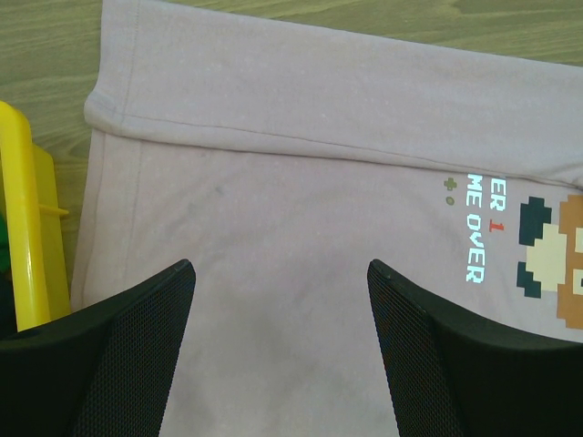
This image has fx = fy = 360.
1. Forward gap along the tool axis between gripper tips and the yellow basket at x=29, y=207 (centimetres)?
5.3 cm
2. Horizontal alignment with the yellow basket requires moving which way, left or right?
Left
